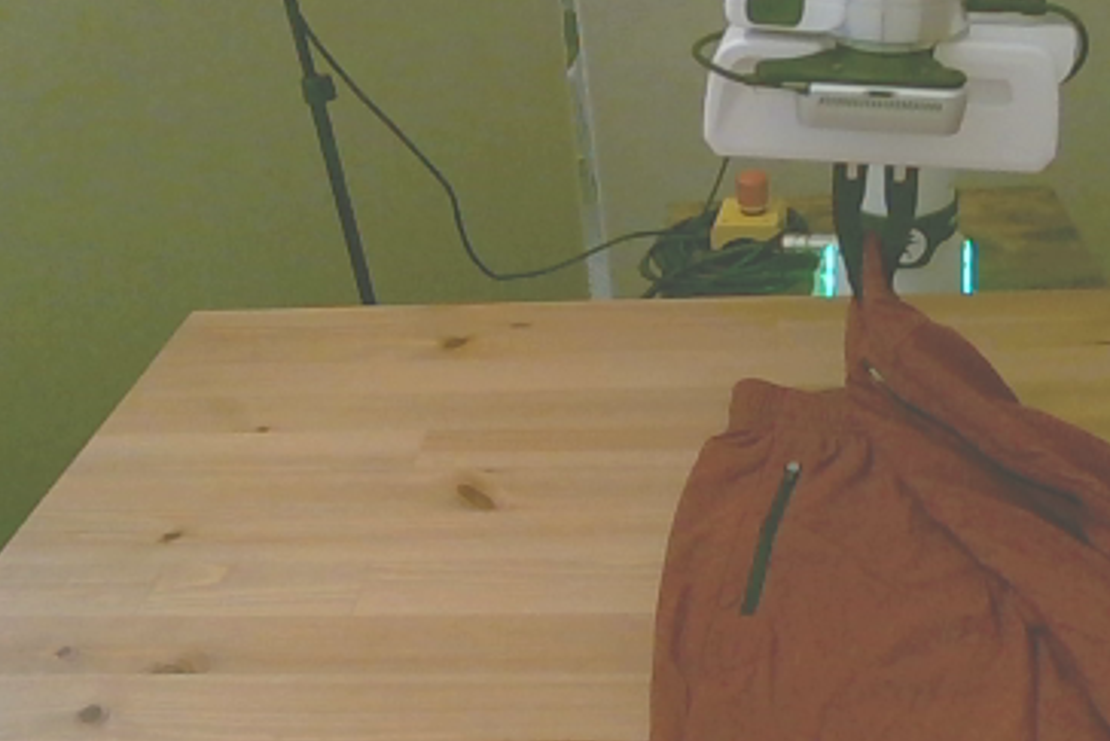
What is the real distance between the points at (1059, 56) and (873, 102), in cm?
10.3
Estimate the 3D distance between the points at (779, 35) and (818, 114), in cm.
5.2
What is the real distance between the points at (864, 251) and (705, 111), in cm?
13.0
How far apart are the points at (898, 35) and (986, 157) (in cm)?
9.6
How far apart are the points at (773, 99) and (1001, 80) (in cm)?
12.5
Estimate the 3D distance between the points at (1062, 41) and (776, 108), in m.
0.159
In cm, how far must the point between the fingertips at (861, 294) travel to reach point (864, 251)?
3.8
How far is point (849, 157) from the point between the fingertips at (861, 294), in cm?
10.2
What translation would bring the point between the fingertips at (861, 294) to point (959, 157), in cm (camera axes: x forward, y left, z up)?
-8.0, -4.6, 7.1
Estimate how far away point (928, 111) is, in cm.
65.6
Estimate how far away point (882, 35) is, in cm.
60.9
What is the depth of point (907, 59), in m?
0.630
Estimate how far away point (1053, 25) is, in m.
0.634
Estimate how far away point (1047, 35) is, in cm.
63.7
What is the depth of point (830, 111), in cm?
66.3
